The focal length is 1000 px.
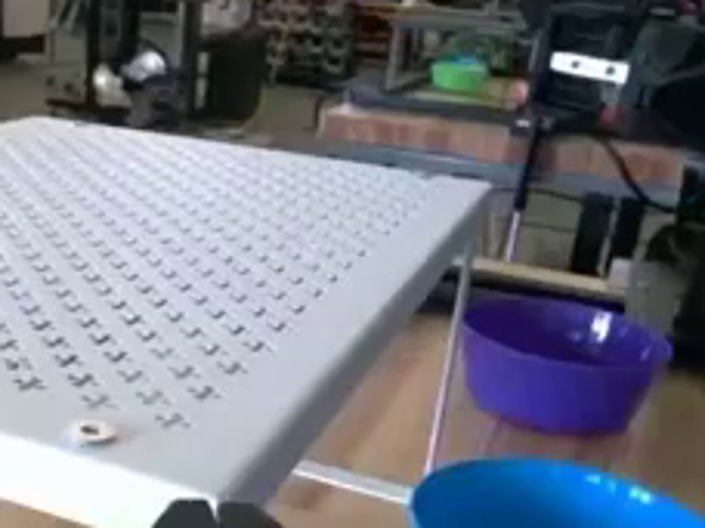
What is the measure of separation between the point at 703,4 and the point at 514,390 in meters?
0.227

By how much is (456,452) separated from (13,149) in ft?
0.926

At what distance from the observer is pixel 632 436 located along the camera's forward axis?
0.596 metres

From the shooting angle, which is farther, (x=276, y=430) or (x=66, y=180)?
(x=66, y=180)

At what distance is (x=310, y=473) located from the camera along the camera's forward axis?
1.606 ft

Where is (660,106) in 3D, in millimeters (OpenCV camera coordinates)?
(150, -77, 560)

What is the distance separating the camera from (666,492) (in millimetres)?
539

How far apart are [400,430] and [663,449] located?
147 mm

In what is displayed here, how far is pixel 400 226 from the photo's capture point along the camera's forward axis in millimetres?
355

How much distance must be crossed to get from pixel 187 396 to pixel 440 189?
22.8cm

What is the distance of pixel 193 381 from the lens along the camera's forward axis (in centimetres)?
21.3

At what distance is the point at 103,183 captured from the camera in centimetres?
36.0

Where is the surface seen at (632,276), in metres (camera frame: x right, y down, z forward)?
(0.203, 0.012, 0.812)

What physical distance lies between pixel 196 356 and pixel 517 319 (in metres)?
0.467

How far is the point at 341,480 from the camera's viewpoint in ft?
1.602

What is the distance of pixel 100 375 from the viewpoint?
0.208 m

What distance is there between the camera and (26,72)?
4266 mm

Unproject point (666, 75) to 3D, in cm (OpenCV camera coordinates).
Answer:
(15.4, -9.3, 56.5)

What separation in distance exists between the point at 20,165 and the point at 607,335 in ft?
1.357
